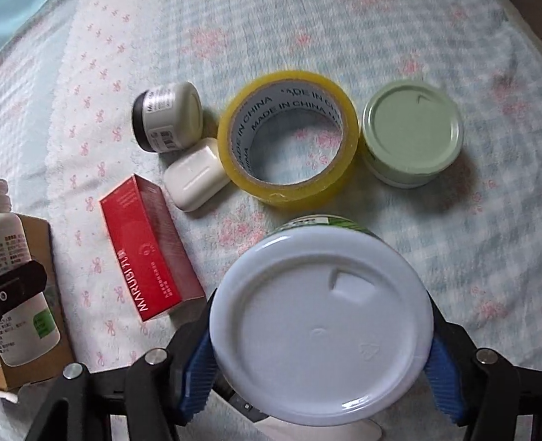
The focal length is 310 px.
Depth estimate for the spot at pixel (184, 278), please. Report lengths in centimetres. Digits only.
23.0
How far is the black-lidded jar from me, looking through this camera (centimetres)? Digits only.
23.1
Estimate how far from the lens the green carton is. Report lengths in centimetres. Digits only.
Can't see any green carton
Quick check: how far is the yellow tape roll at (288, 144) from the spot at pixel (499, 303) (centimetres)? Digits only.
21.0
